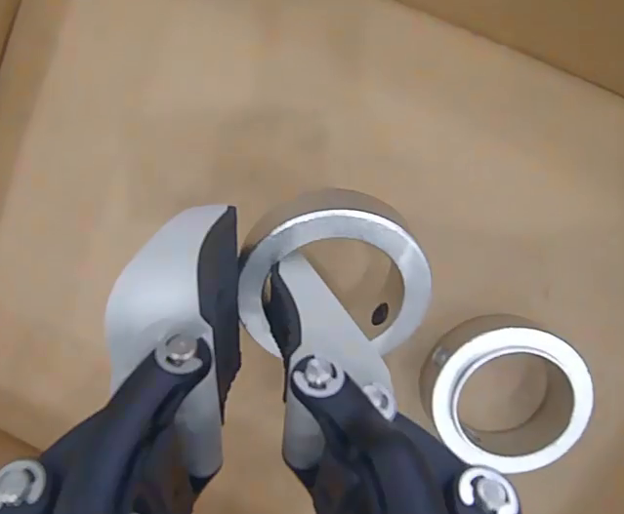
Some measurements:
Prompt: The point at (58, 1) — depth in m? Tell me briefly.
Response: It's about 0.146 m away.

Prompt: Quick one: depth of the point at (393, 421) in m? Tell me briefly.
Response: The depth is 0.085 m.

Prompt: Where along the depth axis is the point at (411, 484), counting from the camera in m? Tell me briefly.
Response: About 0.071 m.

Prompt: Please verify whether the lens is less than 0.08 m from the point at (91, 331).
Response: no

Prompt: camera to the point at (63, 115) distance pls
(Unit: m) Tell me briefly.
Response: It's roughly 0.153 m from the lens.

